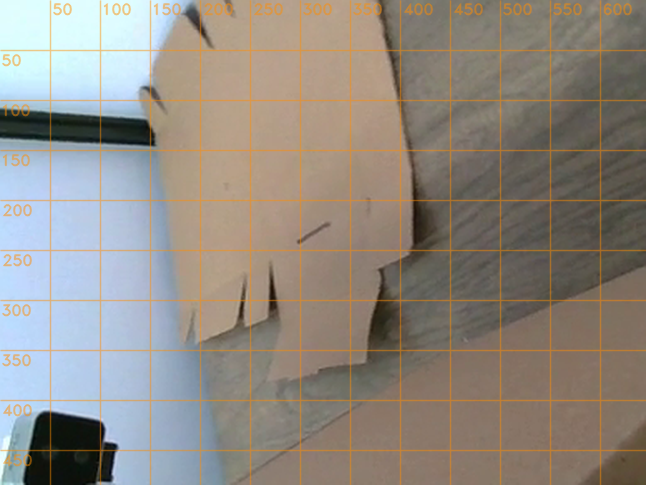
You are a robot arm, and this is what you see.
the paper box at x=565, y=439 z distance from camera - 0.11 meters
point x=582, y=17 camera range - 0.32 meters
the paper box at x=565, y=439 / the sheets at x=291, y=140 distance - 0.50 meters
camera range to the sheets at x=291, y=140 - 0.59 meters
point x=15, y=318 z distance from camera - 0.83 meters
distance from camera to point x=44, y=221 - 0.89 meters
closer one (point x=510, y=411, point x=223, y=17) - point x=510, y=411
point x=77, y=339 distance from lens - 0.85 meters
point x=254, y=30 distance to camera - 0.65 meters
